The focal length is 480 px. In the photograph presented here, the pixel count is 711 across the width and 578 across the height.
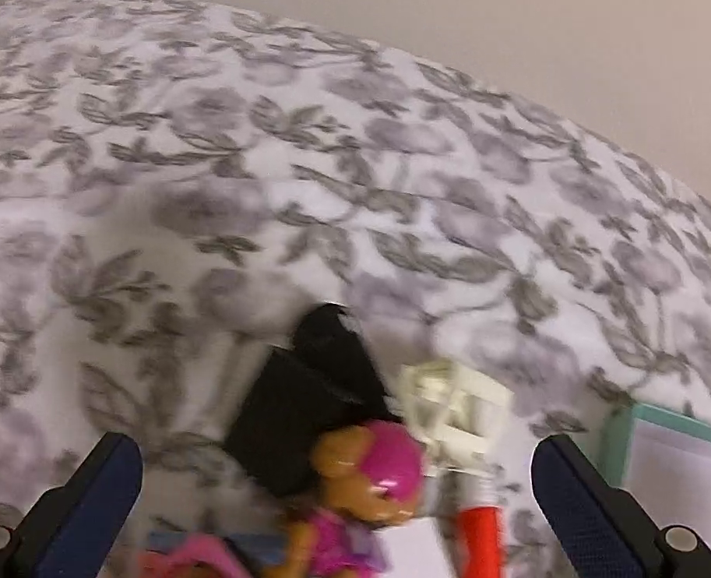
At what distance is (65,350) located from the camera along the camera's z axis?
0.705ft

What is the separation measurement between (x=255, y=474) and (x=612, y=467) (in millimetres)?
174

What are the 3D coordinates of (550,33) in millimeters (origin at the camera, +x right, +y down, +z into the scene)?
(187, -243, 382)

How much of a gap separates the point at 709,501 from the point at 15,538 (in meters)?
0.33

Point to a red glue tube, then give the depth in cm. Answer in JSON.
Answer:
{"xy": [480, 571], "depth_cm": 16.7}

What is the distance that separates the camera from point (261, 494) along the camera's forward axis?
0.637ft

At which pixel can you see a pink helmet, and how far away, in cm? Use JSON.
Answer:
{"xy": [378, 474], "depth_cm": 15.7}

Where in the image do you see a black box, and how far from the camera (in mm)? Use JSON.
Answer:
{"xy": [305, 407], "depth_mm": 177}

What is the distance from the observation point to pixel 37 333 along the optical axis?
0.22 meters

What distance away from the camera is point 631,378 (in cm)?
25.6

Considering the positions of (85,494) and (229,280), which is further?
(229,280)

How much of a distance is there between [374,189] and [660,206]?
0.894ft

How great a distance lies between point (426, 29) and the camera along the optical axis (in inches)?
16.73

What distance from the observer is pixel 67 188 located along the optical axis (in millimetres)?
277

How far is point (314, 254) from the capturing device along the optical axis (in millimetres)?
274

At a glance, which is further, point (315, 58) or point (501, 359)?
point (315, 58)

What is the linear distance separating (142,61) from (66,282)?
10.06 inches

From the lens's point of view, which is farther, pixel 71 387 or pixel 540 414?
pixel 540 414

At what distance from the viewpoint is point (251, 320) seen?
0.24 meters

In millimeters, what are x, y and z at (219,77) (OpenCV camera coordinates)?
(-115, -183, 372)
